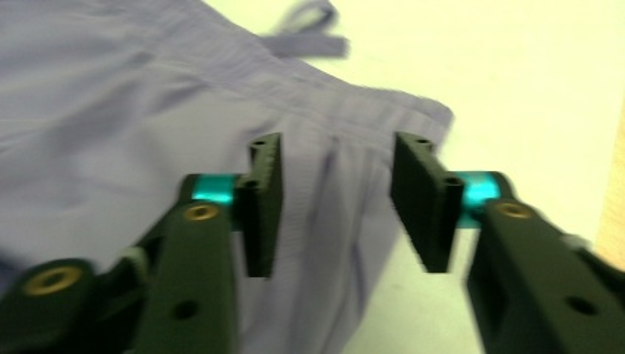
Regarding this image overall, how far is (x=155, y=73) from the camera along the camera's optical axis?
0.586ft

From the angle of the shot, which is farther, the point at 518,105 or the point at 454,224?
the point at 518,105

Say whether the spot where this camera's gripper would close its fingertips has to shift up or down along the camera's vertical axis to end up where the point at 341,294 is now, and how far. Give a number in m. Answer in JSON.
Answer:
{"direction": "down", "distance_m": 0.034}

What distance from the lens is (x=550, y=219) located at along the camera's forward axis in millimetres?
139

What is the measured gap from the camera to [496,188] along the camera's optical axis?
8.1 cm

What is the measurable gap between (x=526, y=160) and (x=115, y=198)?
0.623 feet

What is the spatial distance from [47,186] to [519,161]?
8.63 inches

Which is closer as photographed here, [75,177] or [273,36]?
[75,177]

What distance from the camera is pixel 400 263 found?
0.430ft

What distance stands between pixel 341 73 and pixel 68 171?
145mm

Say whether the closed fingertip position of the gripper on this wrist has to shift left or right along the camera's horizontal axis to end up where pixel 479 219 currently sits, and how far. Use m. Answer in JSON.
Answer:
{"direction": "right", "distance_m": 0.030}

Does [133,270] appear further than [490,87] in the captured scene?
No

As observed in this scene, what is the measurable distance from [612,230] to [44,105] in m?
0.28

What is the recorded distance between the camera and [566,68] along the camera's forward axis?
0.574 feet

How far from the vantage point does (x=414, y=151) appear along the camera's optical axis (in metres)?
0.09

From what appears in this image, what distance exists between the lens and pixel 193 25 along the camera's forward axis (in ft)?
0.64

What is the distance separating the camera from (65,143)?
159mm

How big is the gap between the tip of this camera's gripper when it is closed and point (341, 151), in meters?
0.04

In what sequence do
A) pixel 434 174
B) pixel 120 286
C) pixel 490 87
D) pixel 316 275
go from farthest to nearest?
pixel 490 87
pixel 316 275
pixel 434 174
pixel 120 286

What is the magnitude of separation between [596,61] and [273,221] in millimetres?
205

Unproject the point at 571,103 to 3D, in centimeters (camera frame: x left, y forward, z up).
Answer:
(-13.4, 16.5, 3.8)

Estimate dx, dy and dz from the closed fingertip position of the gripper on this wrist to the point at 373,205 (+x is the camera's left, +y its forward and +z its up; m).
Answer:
(-0.016, 0.017, -0.005)

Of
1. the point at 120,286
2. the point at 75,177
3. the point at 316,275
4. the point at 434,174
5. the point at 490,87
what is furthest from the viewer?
the point at 490,87

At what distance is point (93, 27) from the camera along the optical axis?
198 millimetres

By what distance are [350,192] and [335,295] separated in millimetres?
41

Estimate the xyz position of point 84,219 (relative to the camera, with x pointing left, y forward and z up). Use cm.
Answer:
(9.7, 13.5, -1.8)

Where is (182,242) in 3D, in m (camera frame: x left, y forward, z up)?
(0.026, 0.063, -0.013)
